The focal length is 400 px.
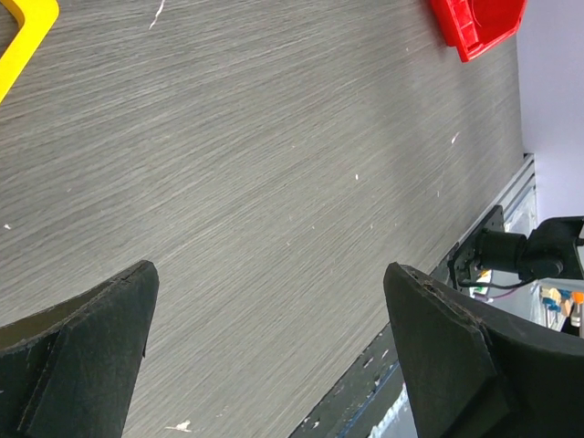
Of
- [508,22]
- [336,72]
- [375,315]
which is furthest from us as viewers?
[508,22]

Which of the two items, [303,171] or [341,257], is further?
[341,257]

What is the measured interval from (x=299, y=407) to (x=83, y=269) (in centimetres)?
25.2

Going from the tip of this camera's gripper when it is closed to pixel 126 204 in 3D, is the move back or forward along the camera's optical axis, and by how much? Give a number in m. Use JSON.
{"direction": "forward", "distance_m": 0.101}

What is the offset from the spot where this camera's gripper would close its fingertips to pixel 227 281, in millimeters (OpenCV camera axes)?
(-44, 31, 161)

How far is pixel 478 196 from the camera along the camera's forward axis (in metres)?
0.646

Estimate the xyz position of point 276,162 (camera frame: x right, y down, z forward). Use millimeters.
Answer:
(-13, -48, 336)

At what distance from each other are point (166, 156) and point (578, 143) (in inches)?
32.01

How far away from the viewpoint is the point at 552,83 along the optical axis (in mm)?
743

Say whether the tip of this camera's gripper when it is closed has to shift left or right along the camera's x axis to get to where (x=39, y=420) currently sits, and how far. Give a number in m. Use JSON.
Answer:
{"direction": "left", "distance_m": 0.041}

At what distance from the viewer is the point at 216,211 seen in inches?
11.72

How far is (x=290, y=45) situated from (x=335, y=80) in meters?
0.063

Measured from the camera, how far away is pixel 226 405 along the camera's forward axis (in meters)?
0.321

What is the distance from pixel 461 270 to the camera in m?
0.601

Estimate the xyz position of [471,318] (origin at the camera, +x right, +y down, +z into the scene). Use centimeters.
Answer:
(4.0, 2.2, 8.9)

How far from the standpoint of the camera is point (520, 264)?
578mm

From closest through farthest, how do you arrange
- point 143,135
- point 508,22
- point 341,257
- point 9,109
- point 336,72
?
point 9,109 → point 143,135 → point 336,72 → point 341,257 → point 508,22

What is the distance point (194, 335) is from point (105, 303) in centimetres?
20.7

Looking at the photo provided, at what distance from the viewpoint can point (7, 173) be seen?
204 millimetres

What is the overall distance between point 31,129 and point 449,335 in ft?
0.743

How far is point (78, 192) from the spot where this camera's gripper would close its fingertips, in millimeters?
148

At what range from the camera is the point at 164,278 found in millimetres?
272

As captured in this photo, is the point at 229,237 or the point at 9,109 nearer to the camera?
the point at 9,109

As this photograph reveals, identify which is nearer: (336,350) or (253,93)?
(253,93)

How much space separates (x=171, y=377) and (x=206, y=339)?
0.119 feet

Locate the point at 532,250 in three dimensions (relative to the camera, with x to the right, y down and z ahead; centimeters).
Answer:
(34.2, 4.5, 56.4)

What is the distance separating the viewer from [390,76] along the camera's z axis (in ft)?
1.445
